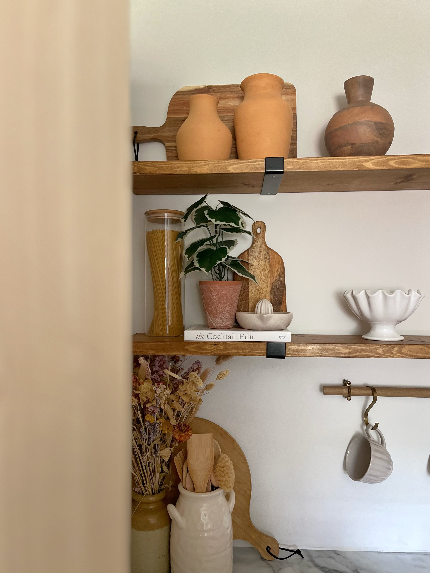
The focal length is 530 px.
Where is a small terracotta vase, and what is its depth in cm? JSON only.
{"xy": [262, 119], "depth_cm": 122.8}
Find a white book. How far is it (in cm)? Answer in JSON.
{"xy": [237, 334], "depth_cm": 120.7}
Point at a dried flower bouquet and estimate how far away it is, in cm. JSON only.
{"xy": [163, 413], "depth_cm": 122.6}
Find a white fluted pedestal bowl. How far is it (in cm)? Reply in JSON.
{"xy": [383, 310], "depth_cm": 121.1}
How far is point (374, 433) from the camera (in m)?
1.359
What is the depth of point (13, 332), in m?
0.387
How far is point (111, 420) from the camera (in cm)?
41.9
